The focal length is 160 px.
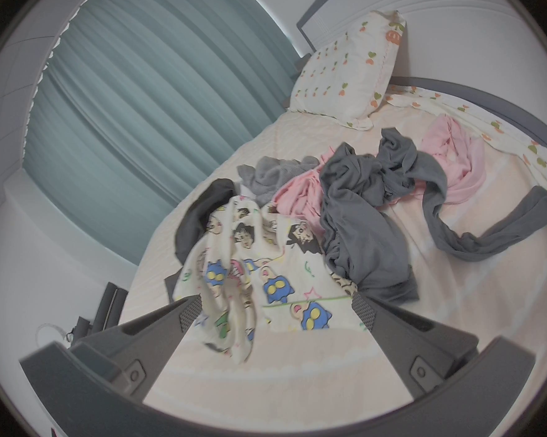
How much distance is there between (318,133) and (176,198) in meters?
1.54

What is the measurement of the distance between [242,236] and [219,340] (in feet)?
0.55

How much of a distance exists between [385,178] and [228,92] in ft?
4.37

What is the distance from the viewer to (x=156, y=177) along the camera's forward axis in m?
1.32

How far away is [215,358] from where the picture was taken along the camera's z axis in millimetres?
221

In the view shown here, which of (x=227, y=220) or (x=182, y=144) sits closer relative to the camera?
(x=227, y=220)

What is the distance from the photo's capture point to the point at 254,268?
0.23m

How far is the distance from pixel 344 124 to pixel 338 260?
0.42m

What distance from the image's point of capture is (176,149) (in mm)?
1202

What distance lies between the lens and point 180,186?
1.43m

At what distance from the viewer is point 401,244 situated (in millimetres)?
138

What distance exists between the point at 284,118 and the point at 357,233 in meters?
0.92

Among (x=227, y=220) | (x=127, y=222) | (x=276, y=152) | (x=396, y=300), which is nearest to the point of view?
(x=396, y=300)

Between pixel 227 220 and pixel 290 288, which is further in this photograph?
pixel 227 220

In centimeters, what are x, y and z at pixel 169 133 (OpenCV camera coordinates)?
(-87.4, -71.6, 110.4)

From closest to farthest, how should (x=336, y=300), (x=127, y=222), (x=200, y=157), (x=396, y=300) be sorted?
(x=396, y=300), (x=336, y=300), (x=200, y=157), (x=127, y=222)

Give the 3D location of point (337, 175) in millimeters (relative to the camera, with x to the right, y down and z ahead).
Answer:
(81, -54, 190)

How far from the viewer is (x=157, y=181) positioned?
4.394 ft

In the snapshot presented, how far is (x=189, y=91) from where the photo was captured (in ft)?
3.08

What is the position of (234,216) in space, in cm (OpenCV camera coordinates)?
(-7.4, -0.4, 29.7)

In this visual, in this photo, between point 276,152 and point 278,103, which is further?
point 278,103

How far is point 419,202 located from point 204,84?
1440mm

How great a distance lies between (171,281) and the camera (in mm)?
406
